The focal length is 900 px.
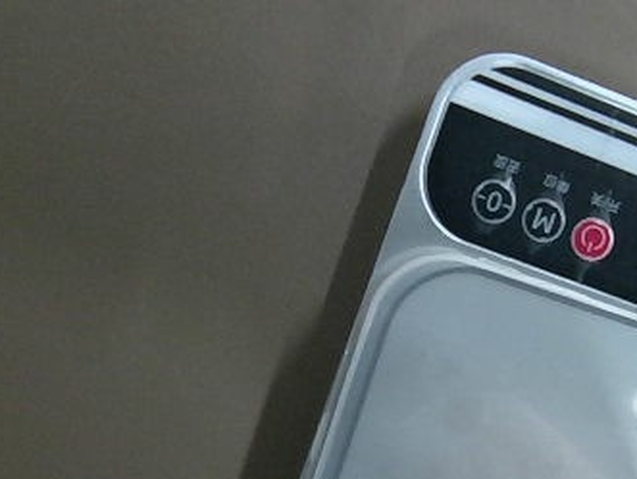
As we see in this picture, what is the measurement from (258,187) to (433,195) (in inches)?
1.98

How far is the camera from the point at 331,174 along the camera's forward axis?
256 mm

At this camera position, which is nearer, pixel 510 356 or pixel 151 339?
pixel 510 356

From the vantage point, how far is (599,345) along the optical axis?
224 mm

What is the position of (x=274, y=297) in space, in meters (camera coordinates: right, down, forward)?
(-0.012, 0.016, 0.256)

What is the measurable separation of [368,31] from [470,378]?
101mm

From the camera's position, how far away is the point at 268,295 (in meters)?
0.256

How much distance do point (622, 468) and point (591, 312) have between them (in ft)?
0.140

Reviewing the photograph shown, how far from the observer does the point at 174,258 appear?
255mm

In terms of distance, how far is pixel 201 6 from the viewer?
0.255 metres

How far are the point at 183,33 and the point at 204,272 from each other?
65 mm

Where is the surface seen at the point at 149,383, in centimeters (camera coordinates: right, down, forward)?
(-4.7, 4.0, 25.6)

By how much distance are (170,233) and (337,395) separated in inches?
2.64

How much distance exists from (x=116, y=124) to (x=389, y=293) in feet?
0.296

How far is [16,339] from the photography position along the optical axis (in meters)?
0.255

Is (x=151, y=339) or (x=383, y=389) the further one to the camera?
(x=151, y=339)

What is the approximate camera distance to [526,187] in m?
0.237

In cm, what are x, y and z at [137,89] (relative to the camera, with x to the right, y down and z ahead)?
(-4.8, -4.0, 25.5)

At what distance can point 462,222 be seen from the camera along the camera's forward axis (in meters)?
0.237

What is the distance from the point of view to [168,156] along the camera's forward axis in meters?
0.255

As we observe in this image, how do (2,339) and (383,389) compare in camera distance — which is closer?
(383,389)
